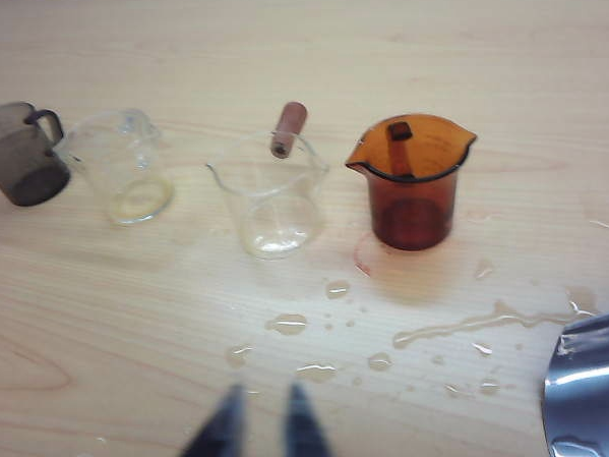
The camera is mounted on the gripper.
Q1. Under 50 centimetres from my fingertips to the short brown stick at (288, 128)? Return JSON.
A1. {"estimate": true}

